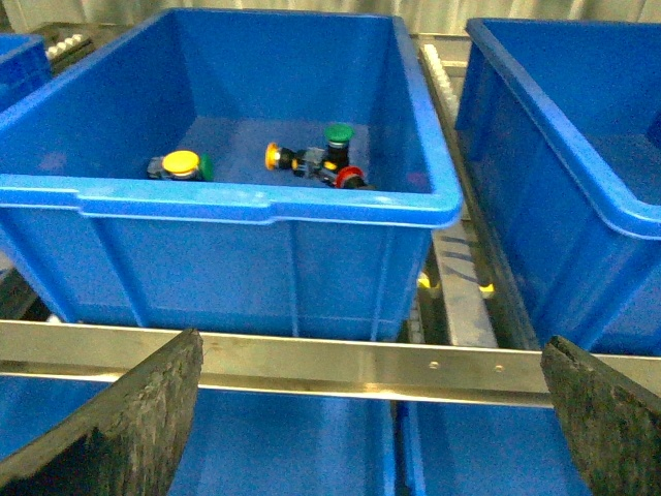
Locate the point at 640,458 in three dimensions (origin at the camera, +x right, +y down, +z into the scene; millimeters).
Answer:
(54, 36, 72)

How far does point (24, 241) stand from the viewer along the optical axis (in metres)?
0.305

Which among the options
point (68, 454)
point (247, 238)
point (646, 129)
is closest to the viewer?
point (68, 454)

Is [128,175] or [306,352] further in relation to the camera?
[128,175]

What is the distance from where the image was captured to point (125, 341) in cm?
33.7

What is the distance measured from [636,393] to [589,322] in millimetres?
284

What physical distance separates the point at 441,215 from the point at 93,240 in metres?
0.246

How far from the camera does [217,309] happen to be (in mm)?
347

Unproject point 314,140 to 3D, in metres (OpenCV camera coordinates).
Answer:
(-0.027, -0.182, 0.670)

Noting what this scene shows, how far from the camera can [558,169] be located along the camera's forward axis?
0.344 metres

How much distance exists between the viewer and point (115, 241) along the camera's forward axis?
29.8 cm

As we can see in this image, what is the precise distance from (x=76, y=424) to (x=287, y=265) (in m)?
0.239

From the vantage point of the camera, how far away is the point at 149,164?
54.3 cm

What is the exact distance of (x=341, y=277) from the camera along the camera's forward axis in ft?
1.038

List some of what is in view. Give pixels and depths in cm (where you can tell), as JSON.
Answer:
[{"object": "metal rail", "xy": [454, 367], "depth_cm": 33.9}, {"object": "red button", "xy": [351, 178], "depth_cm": 52.7}, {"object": "green cap", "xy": [206, 166]}]

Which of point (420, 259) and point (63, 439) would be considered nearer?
point (63, 439)

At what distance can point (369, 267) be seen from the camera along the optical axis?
307 mm

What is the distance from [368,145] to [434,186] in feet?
1.338
